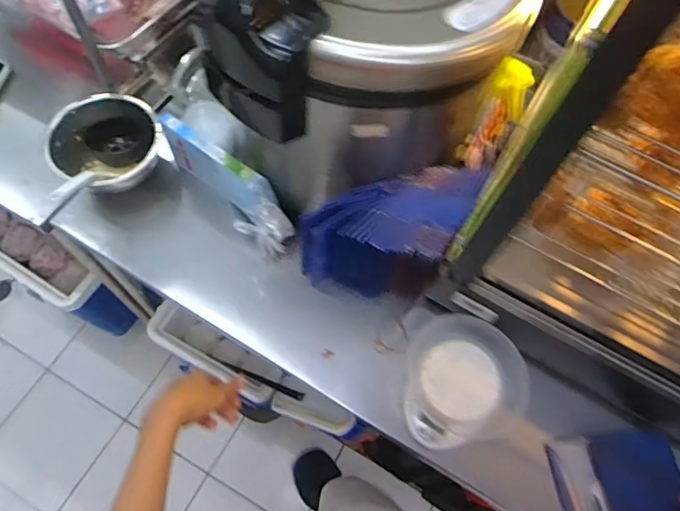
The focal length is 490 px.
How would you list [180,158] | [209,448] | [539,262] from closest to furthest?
[539,262]
[180,158]
[209,448]

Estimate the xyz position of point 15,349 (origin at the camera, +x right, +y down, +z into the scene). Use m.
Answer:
(-1.036, 0.300, 1.561)

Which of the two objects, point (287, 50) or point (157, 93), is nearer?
point (287, 50)

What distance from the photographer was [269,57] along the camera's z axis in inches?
17.69

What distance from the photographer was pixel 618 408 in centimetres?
67.5

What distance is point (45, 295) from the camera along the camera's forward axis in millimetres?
1130

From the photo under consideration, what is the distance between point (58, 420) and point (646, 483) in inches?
60.82

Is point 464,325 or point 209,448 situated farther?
point 209,448

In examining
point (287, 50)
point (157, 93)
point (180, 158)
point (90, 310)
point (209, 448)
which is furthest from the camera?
point (209, 448)

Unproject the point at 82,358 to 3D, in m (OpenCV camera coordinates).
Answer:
(-0.831, 0.332, 1.578)

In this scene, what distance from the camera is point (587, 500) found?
626 millimetres

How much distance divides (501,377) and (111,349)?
135.0 centimetres

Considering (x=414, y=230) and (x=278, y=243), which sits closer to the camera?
(x=414, y=230)

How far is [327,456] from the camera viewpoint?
141.6 centimetres

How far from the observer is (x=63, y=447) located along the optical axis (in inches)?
57.88

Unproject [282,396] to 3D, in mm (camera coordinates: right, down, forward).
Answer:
(-117, 287, 991)

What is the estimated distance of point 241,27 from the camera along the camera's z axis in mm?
444

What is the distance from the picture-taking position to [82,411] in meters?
1.522

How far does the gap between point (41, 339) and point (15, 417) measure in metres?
0.238

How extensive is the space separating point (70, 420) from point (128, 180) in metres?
1.076

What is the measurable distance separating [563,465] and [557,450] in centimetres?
1.9

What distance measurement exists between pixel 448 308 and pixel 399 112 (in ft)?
1.000

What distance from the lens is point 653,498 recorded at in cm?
61.1
